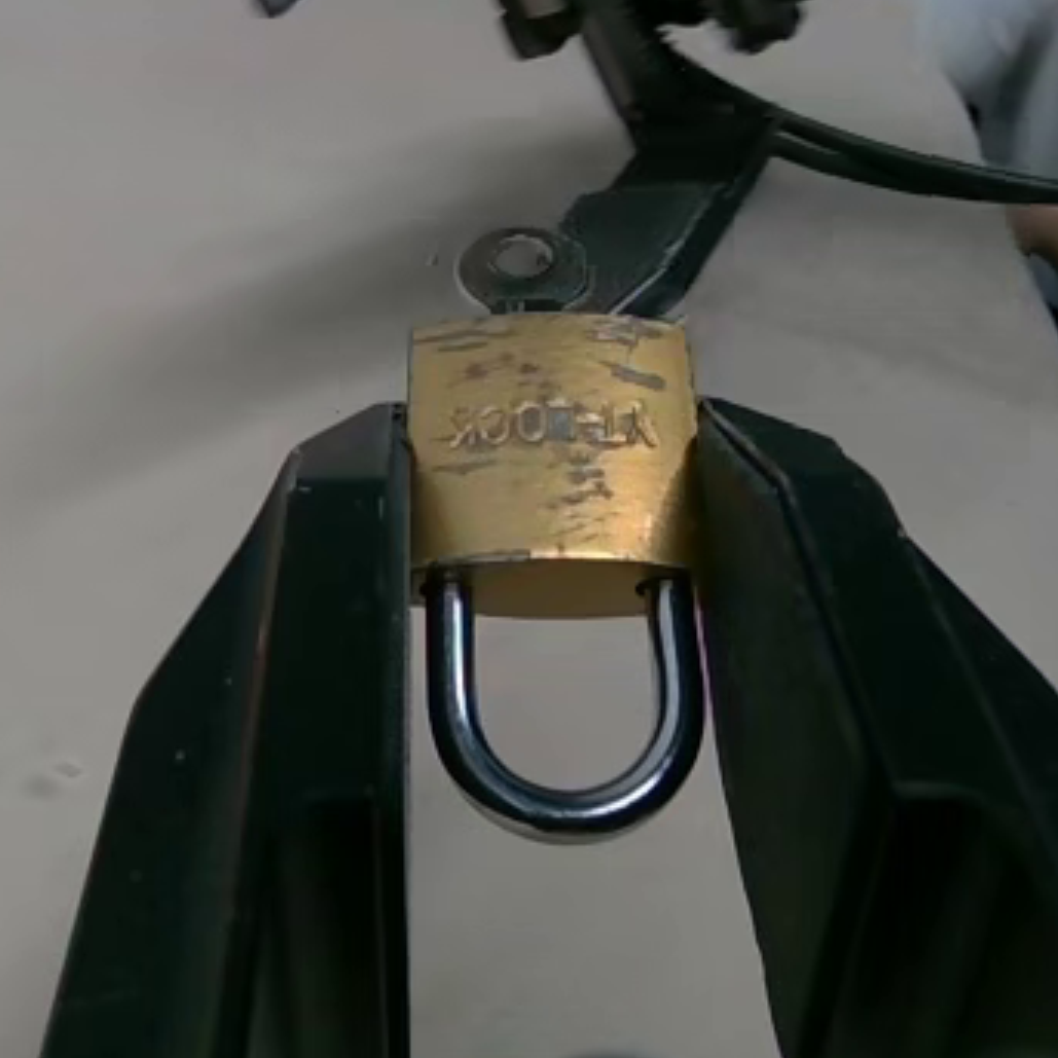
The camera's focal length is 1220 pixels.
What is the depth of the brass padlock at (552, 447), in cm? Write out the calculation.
True span: about 2.4 cm
Edges: (552, 316), (552, 615)
Span in pixels = 615 - 316 = 299 px
Distance = focal length * true span / span in pixels = 1220 * 2.4 / 299 = 9.8 cm
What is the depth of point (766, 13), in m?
0.198
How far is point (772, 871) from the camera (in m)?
0.072
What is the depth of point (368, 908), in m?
0.062
